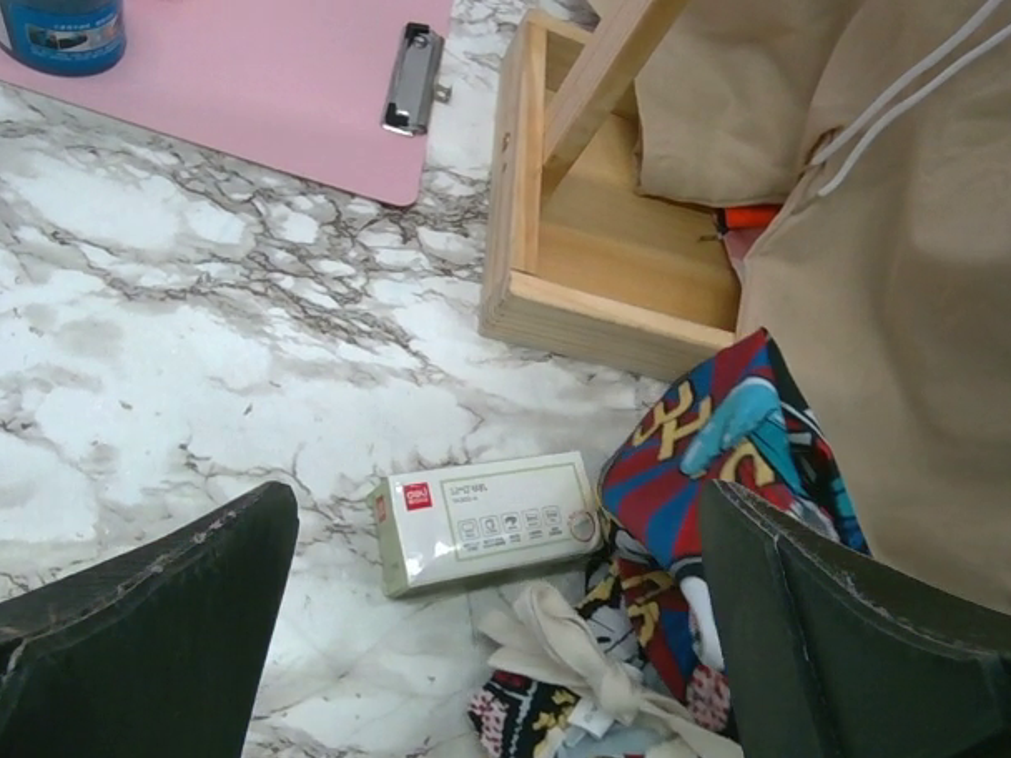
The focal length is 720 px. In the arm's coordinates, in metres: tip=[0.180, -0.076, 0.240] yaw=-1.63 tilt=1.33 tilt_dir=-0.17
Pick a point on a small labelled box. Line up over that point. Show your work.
Small labelled box: pixel (458, 511)
Where the gripper would land: (326, 635)
Error right in the image ~ 0.053 m
Error up in the image ~ 0.057 m
Image right, in the arm's axes = (cos(yaw), sin(yaw)) = (cos(-1.63), sin(-1.63)) = (-0.059, -0.998)
Image up, in the arm's axes = (-sin(yaw), cos(yaw)) = (0.998, -0.059)
Move = error right * image right + error up * image up = 0.053 * (-0.059, -0.998) + 0.057 * (0.998, -0.059) = (0.054, -0.056) m
Goal = tip + move = (0.180, -0.076) + (0.054, -0.056) = (0.234, -0.132) m
Distance to move = sqrt(0.054**2 + (-0.056)**2) = 0.078 m
Lined up already (within 0.02 m)? 0.078 >= 0.02, so no
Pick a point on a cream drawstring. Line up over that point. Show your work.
Cream drawstring: pixel (551, 652)
Where the gripper would land: (326, 635)
Error right in the image ~ 0.085 m
Error up in the image ~ -0.012 m
Image right, in the arm's axes = (cos(yaw), sin(yaw)) = (cos(-1.63), sin(-1.63)) = (-0.059, -0.998)
Image up, in the arm's axes = (-sin(yaw), cos(yaw)) = (0.998, -0.059)
Move = error right * image right + error up * image up = 0.085 * (-0.059, -0.998) + (-0.012) * (0.998, -0.059) = (-0.017, -0.084) m
Goal = tip + move = (0.180, -0.076) + (-0.017, -0.084) = (0.163, -0.160) m
Distance to move = sqrt((-0.017)**2 + (-0.084)**2) = 0.086 m
Lined up already (within 0.02 m)? 0.086 >= 0.02, so no
